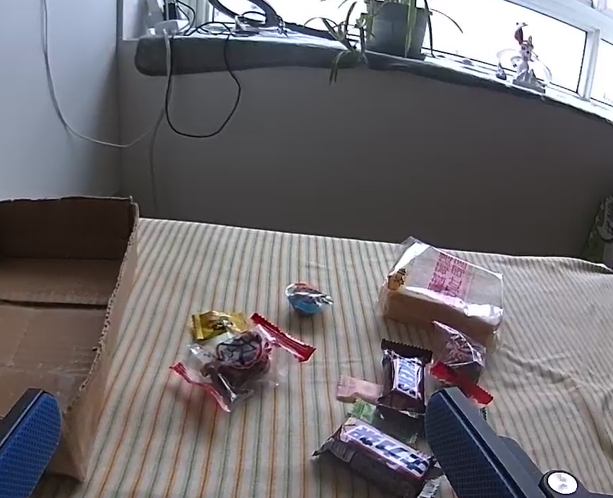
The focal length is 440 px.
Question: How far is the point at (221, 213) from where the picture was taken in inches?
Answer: About 34.1 inches

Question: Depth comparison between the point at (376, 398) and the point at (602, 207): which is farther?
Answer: The point at (602, 207)

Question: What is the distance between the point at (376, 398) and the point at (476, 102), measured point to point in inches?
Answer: About 27.6 inches

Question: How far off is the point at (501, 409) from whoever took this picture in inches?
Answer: About 11.5 inches

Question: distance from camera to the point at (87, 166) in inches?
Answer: About 26.3 inches

